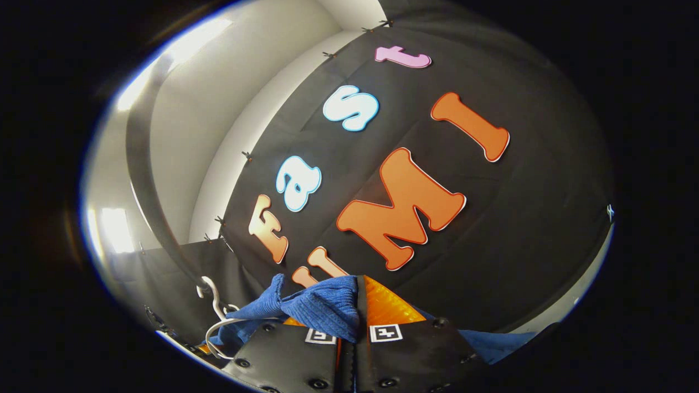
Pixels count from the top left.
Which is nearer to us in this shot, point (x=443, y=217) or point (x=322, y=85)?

point (x=443, y=217)

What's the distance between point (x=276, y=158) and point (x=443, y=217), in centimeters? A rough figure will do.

78 cm

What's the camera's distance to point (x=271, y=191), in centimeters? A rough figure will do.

78 cm

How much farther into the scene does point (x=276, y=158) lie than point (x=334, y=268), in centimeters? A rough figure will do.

18 cm

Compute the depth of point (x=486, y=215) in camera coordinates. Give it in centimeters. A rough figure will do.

45 cm

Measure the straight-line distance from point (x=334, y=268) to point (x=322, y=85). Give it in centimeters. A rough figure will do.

101 cm

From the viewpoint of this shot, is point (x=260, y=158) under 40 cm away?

no

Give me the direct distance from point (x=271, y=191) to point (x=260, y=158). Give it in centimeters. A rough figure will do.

25 cm

